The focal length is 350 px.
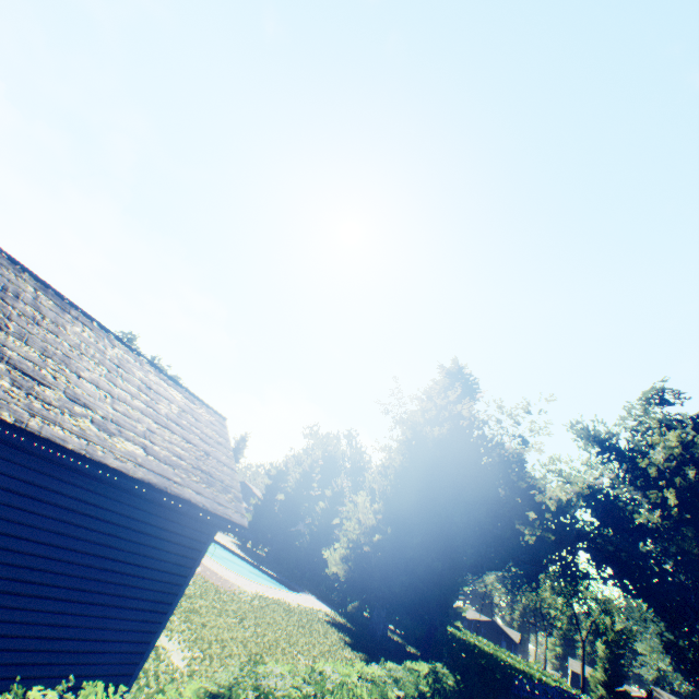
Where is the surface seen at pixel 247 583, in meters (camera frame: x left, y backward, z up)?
(6.64, -22.72, -15.23)

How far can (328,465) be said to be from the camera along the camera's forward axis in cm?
6644

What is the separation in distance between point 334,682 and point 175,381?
768 cm

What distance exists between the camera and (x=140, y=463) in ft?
20.8

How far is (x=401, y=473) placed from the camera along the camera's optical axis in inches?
1224

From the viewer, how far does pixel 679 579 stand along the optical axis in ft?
117

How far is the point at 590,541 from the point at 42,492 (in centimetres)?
5139

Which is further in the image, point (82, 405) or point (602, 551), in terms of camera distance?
point (602, 551)

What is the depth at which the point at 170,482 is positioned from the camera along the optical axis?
22.3 feet

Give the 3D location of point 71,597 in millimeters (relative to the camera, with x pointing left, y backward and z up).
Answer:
(4461, -5609, -3988)

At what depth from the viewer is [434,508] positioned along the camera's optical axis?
29.0m

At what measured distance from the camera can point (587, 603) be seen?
66.3 meters

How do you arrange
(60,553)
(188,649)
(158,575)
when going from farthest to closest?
(188,649) > (158,575) > (60,553)

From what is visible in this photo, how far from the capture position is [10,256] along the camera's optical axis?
653cm

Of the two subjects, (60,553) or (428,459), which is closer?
(60,553)

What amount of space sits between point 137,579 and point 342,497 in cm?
4004

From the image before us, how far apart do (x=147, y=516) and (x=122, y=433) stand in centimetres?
163

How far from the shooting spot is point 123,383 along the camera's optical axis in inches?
289

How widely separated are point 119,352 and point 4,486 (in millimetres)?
3602

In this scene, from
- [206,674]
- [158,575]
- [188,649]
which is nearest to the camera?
[158,575]

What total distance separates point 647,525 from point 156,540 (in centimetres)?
4248

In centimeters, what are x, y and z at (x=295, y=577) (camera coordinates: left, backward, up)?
(601, -3884, -2531)

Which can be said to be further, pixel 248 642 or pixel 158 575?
pixel 248 642
